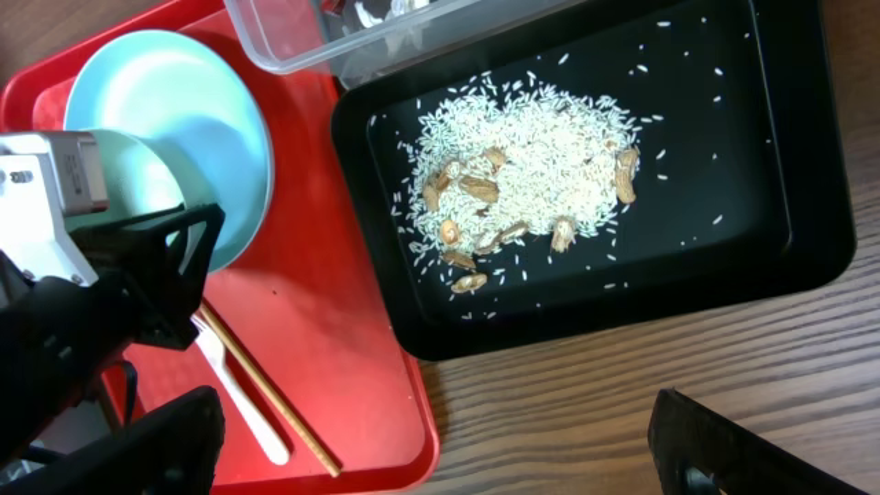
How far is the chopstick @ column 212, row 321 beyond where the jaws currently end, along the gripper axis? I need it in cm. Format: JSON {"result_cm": 24.1}
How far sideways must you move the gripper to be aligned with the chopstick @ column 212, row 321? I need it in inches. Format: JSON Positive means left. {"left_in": 7.5}
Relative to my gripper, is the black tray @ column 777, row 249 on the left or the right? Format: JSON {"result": "right"}
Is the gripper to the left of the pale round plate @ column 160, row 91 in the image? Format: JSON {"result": false}
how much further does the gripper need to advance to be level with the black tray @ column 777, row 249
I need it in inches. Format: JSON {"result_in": 7.2}
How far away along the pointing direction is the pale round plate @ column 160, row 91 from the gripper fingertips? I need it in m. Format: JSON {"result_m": 0.289}
